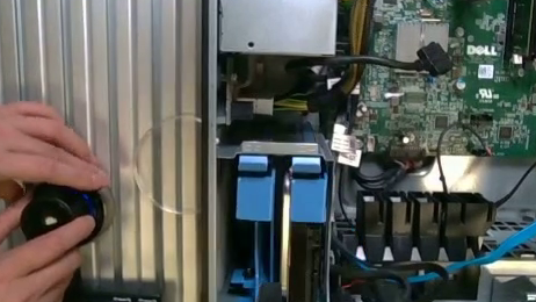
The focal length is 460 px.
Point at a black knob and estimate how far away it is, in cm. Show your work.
Pixel: (55, 206)
Edge pixels: (24, 210), (107, 218)
Size in pixels = √((107 - 24)² + (218 - 210)²) = 83 px
Actual size ≈ 6.9 cm
Distance = focal length · actual size / size in pixels = 460 · 6.9 / 83 = 38.2 cm
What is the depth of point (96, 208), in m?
0.41
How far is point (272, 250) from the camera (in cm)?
29.6
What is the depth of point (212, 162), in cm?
25.1
